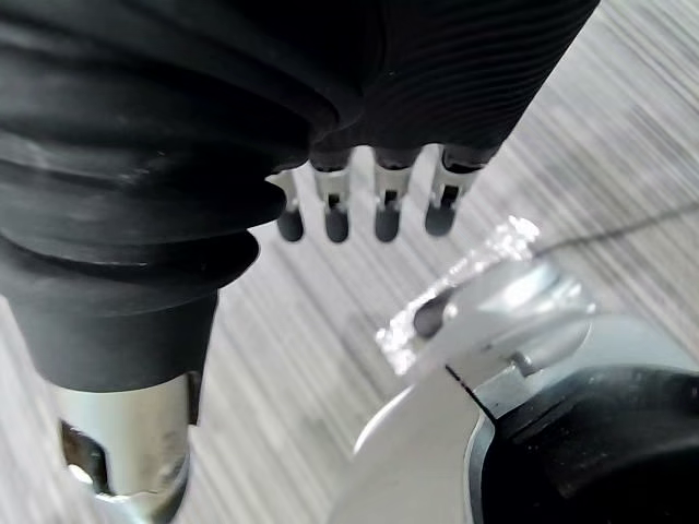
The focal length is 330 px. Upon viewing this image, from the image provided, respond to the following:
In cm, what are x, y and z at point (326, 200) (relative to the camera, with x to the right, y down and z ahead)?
(-0.7, -3.7, 16.7)

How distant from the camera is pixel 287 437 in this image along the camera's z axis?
23.63 inches

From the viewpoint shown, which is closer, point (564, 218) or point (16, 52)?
point (16, 52)

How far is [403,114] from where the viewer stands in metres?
0.091

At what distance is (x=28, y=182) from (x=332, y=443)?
62.2 centimetres

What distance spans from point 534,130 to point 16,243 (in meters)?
0.657

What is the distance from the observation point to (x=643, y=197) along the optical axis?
50.7cm

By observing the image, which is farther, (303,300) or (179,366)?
(303,300)

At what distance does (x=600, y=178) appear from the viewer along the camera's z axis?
0.523m

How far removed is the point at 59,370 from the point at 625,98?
0.736 m

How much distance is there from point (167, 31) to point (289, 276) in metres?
0.576

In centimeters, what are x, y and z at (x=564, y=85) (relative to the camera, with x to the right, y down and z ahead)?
(36.1, -30.6, 53.5)

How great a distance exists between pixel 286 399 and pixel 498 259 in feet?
1.457

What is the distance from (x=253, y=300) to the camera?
2.048 ft

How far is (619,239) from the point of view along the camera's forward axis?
0.516 metres

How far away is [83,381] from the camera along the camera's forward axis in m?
0.069

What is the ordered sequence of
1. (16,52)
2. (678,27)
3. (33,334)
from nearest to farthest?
(16,52) → (33,334) → (678,27)

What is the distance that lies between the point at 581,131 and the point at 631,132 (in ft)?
0.232

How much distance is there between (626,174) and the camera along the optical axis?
0.514 metres

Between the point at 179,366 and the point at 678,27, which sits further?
the point at 678,27

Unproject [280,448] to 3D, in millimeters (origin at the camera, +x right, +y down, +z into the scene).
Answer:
(-108, 313, 601)

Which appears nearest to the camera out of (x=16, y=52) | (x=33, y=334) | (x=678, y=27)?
(x=16, y=52)

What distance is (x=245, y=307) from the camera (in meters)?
0.627
